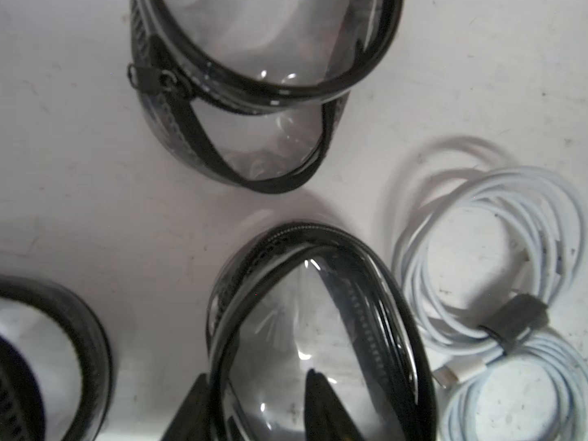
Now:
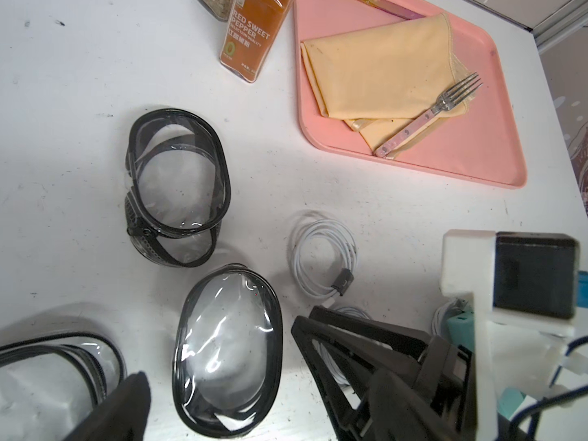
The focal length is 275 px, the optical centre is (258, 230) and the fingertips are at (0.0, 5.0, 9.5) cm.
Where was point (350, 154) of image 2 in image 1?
out of view
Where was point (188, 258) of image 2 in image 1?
[258, 170]
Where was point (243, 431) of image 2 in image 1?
out of view
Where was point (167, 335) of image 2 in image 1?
[193, 321]
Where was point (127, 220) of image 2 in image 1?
[133, 48]
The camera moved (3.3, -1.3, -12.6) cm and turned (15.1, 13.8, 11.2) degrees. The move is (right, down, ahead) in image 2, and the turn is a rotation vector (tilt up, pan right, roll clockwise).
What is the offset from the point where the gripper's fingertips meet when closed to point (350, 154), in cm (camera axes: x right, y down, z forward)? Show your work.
In image 1: out of view, so can't triangulate
Estimated depth ≈ 30.6 cm
Right of the camera ≈ 10.2 cm
Down from the camera ≈ -7.9 cm
From the fingertips = (right, down, depth) − fingertips = (10.2, -7.9, 30.6) − (0.0, 5.0, 9.5) = (10.2, -12.9, 21.1) cm
Is that point where the fingertips would close? no
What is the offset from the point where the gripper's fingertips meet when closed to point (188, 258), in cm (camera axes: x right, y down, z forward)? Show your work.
In image 1: (258, 170)
Lens distortion: small
With the camera's turn undone = (258, 170) rotated by (-15.1, -13.8, -11.2) degrees = (186, 250)
Parallax in y = 250 − 258 = -8 px, too small to triangulate
Estimated depth ≈ 22.9 cm
Right of the camera = (x − centre x) × depth ÷ focal length = (188 − 258) × 22.9 ÷ 275 = -5.8 cm
Down from the camera = (y − centre y) × depth ÷ focal length = (258 − 230) × 22.9 ÷ 275 = 2.3 cm
From the fingertips = (right, down, depth) − fingertips = (-5.8, 2.3, 22.9) − (0.0, 5.0, 9.5) = (-5.8, -2.7, 13.4) cm
Is that point where the fingertips would close? no
